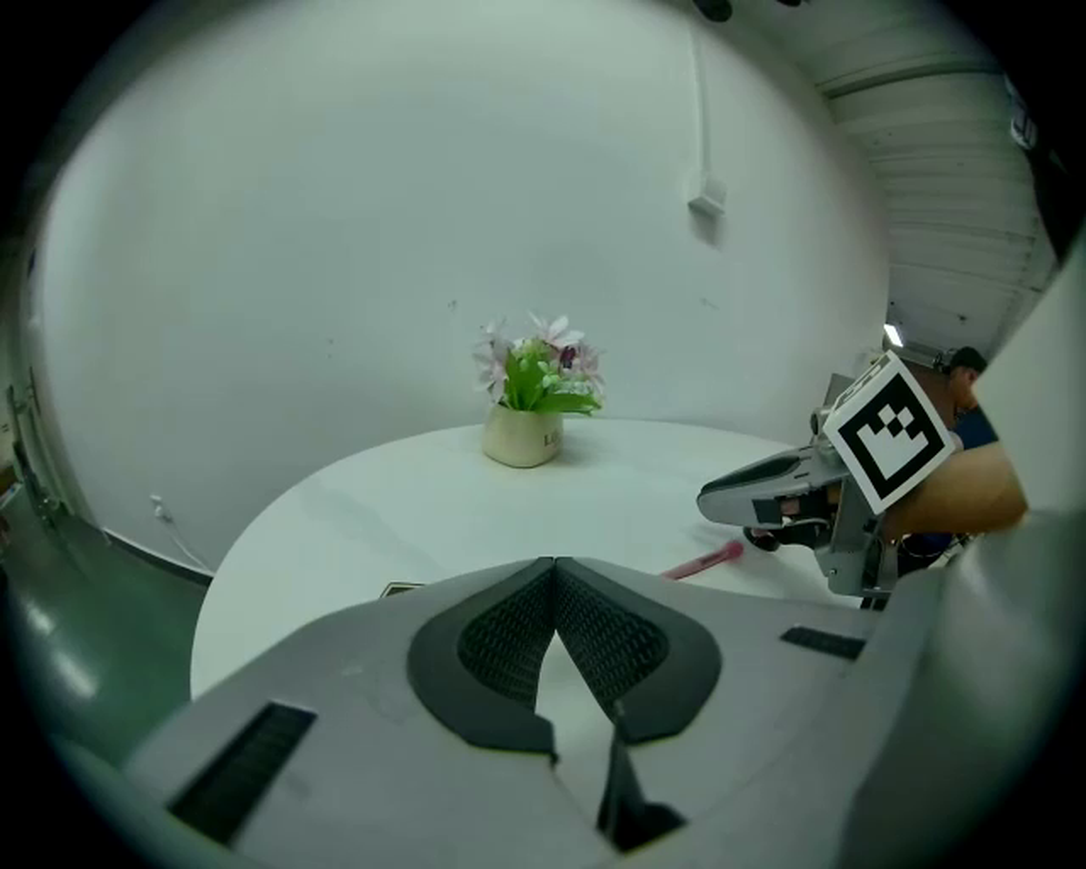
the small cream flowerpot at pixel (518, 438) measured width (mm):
70
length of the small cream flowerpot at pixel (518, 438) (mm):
103
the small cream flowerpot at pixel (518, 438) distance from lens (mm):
326
